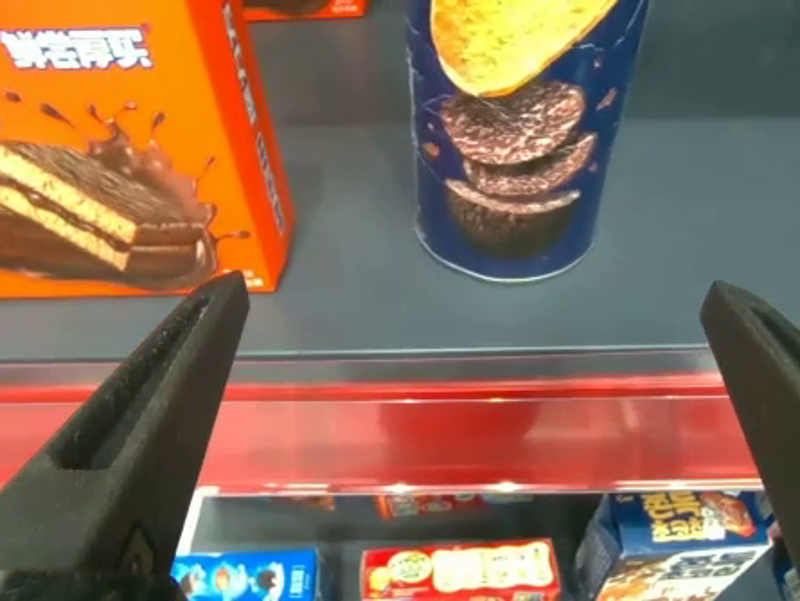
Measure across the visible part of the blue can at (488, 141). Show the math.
Physical size ≈ 6.1 cm
Endpoints: (414, 141), (612, 141)
Size in pixels = 612 - 414 = 198 px
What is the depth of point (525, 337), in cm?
19.5
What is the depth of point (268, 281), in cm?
20.6
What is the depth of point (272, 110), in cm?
27.9
